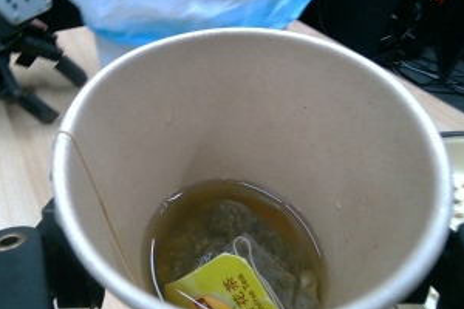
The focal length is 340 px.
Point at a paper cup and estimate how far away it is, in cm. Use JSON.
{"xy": [245, 167], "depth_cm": 14.8}
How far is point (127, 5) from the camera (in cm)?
24.5
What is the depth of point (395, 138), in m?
0.081
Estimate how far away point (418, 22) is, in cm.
179.5
